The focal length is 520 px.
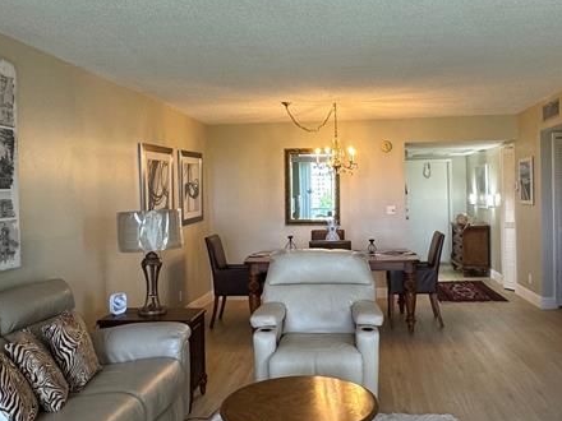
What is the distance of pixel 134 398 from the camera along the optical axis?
8.42ft

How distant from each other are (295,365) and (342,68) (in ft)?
7.56

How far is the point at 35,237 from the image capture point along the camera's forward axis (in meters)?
3.46

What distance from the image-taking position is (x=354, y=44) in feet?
11.2

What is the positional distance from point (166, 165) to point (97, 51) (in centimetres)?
215

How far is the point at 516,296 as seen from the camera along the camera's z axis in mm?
6609

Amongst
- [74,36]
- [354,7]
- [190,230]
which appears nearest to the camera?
[354,7]

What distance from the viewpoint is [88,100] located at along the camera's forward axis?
13.7 ft

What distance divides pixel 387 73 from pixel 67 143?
254 centimetres

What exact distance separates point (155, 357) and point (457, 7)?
8.63ft

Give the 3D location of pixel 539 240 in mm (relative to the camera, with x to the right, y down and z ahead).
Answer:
(3073, 354, 5898)

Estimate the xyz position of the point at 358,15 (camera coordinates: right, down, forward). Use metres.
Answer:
(0.44, -1.11, 2.89)

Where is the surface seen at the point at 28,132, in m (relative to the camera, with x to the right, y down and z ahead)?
(-1.60, -0.51, 3.43)

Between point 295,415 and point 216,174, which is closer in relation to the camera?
point 295,415

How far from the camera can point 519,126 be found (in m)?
6.56

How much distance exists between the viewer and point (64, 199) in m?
3.79

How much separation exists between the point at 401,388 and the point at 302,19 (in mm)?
2640

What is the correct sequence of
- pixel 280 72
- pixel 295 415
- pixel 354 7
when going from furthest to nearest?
pixel 280 72, pixel 354 7, pixel 295 415

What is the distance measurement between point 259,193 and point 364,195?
4.78 ft

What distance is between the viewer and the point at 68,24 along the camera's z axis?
3073mm

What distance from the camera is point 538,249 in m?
5.96

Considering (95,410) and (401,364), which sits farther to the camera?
(401,364)

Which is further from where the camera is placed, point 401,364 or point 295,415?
point 401,364
